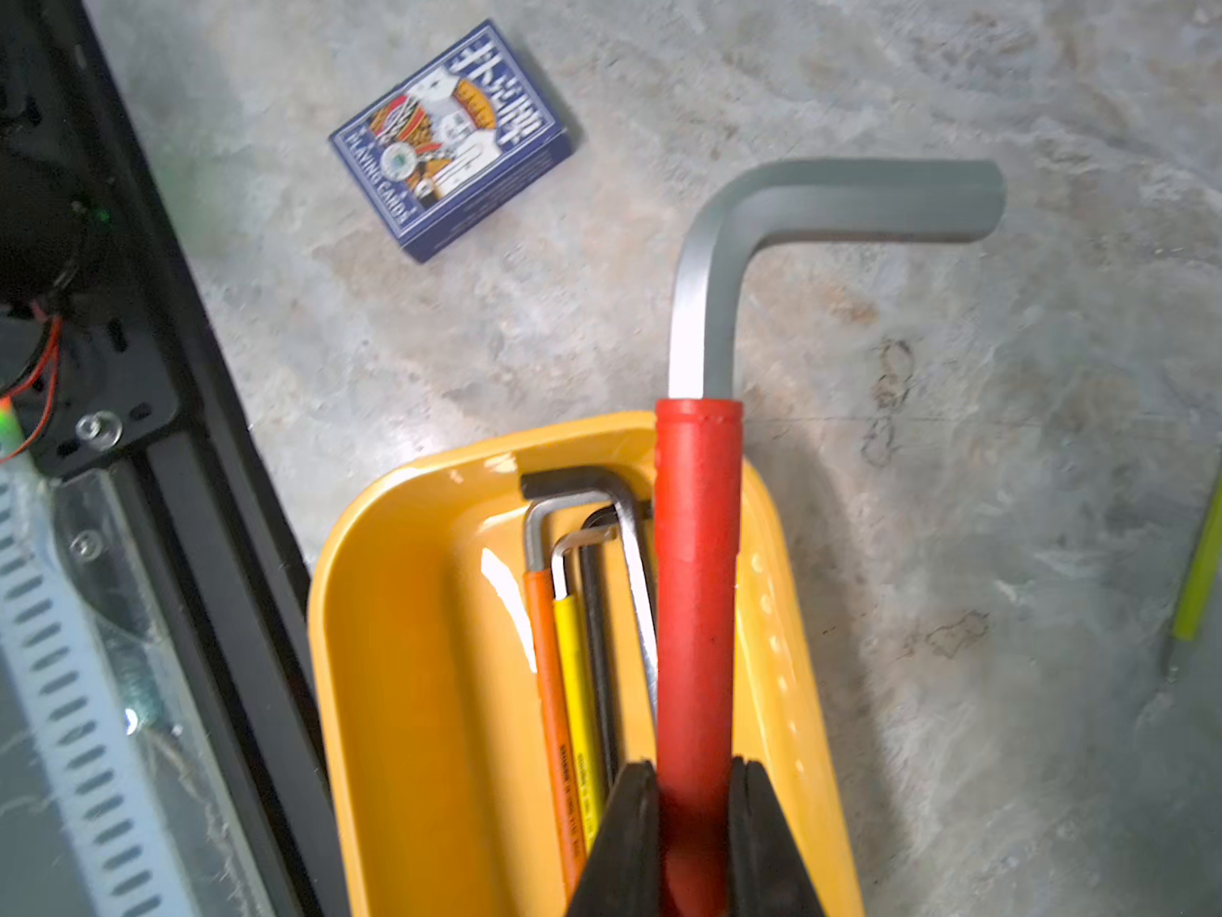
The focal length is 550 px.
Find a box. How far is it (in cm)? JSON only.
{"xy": [463, 133], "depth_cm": 24.0}
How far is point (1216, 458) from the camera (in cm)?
24.9
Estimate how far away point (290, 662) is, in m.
0.25
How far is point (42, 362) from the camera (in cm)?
23.8
